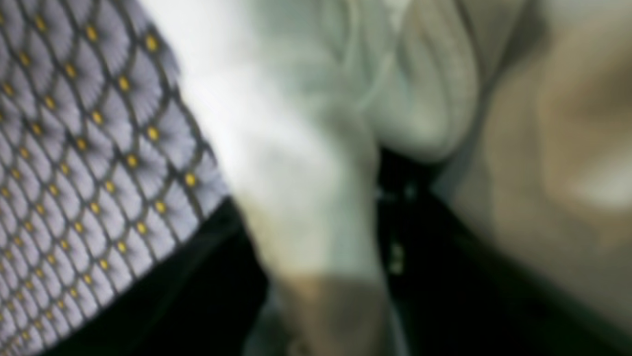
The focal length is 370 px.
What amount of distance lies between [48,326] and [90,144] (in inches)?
6.06

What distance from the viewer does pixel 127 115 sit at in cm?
13.7

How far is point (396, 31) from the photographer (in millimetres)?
80

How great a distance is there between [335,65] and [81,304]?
20.1 cm

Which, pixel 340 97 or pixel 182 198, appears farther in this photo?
pixel 182 198

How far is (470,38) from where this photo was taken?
0.244 feet

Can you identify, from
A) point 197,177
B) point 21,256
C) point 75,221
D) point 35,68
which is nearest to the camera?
point 197,177

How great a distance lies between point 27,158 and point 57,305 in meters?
0.09

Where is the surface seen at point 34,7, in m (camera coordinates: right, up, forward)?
(-0.103, 0.062, 0.142)

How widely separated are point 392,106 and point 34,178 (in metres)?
0.18

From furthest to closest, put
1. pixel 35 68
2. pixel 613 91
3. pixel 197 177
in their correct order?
1. pixel 35 68
2. pixel 197 177
3. pixel 613 91

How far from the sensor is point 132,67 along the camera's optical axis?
0.13 m

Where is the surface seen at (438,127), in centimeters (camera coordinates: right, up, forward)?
(2.7, 1.1, 8.1)

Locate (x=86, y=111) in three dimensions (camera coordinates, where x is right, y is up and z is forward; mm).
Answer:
(-88, 25, 148)

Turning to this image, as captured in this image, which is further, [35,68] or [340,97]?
[35,68]

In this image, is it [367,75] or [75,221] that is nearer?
[367,75]

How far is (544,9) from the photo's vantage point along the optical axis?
68 millimetres

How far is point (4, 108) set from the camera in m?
0.17

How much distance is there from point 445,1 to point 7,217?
0.25 meters

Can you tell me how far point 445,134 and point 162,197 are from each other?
10.7 centimetres

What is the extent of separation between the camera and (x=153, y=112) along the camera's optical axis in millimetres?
130

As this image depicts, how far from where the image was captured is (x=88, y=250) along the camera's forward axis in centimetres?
18.1

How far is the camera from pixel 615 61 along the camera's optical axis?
0.212 ft
